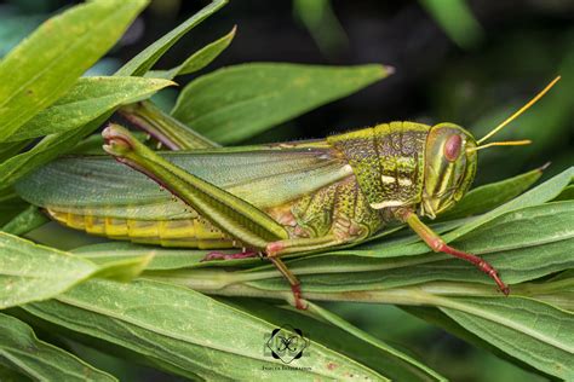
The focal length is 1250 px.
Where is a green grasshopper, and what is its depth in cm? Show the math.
Position in the image: (264, 190)
Endpoints: (21, 194), (526, 143)
Size in the image = sqrt((526 - 21)^2 + (194 - 143)^2) = 508 px
True size: about 6.4 cm
Depth = focal length * true size / size in the image = 1250 * 6.4 / 508 = 15.7 cm
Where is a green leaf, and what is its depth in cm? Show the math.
Position in the image: (264, 94)
Endpoints: (174, 114), (388, 70)
Size in the image = sqrt((388 - 174)^2 + (114 - 70)^2) = 218 px
True size: about 3.0 cm
Depth = focal length * true size / size in the image = 1250 * 3.0 / 218 = 17.2 cm
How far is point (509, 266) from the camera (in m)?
0.14
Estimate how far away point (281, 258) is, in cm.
14.9
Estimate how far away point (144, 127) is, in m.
0.16
